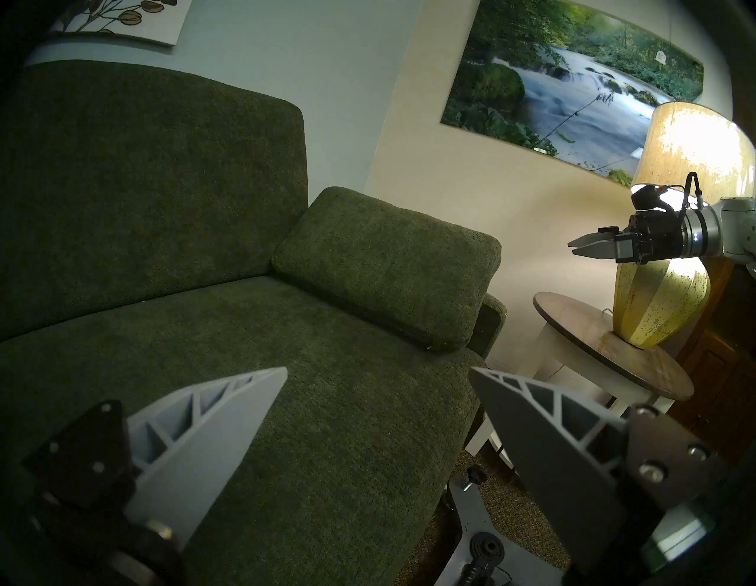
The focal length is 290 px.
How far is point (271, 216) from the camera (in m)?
0.668
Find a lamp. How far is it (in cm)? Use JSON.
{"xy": [657, 294], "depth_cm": 68.1}
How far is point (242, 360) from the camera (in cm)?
40.7
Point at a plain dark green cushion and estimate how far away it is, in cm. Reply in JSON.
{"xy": [415, 271], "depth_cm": 56.0}
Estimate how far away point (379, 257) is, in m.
0.587
